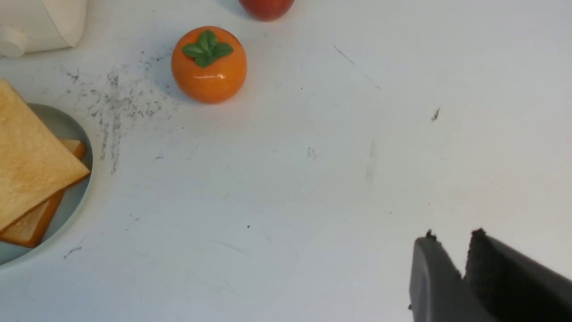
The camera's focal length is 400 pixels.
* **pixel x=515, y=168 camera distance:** 43.9 cm
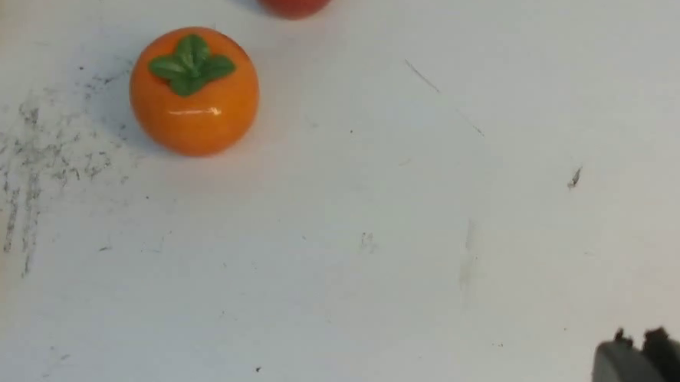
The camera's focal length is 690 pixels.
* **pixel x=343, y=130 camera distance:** 50.5 cm
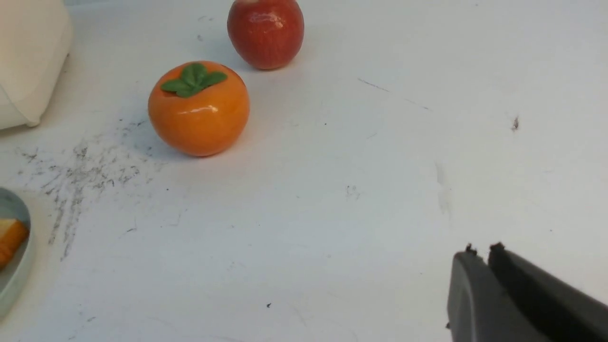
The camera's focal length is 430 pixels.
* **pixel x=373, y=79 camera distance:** 44.3 cm
